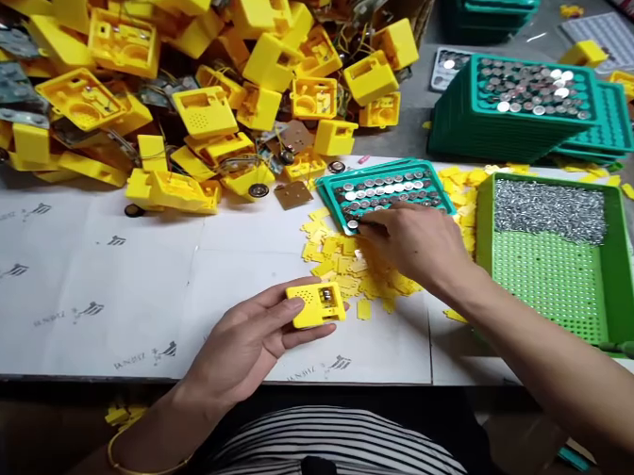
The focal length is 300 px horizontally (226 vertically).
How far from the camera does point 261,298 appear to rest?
0.810ft

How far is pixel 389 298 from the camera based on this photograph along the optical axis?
0.315m

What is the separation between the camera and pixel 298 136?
333 mm

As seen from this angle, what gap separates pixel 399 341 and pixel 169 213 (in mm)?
309

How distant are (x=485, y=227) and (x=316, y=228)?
0.185 m

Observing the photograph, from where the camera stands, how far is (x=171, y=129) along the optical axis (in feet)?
1.092

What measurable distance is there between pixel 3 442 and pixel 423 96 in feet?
3.050

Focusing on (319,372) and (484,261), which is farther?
(484,261)

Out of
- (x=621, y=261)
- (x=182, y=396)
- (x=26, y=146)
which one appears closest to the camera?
(x=182, y=396)

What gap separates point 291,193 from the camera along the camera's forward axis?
0.350 metres

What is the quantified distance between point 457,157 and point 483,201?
0.087 metres

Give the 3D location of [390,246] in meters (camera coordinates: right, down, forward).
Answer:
(0.063, 0.012, 0.263)

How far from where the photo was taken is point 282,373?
284 millimetres

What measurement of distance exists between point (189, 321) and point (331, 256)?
170 mm

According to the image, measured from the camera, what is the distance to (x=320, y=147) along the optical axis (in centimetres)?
34.3

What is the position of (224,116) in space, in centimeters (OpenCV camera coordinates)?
(-8.1, -13.7, 28.0)

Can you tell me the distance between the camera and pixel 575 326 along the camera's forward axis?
31.0 cm

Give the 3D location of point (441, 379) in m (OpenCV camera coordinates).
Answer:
(0.124, 0.189, 0.289)

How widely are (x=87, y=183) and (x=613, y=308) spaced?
0.598 metres

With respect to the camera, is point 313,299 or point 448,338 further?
point 448,338

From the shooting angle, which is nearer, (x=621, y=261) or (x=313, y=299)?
(x=313, y=299)

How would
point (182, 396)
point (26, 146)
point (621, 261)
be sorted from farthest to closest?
1. point (621, 261)
2. point (26, 146)
3. point (182, 396)

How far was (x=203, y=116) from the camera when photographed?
0.912 ft
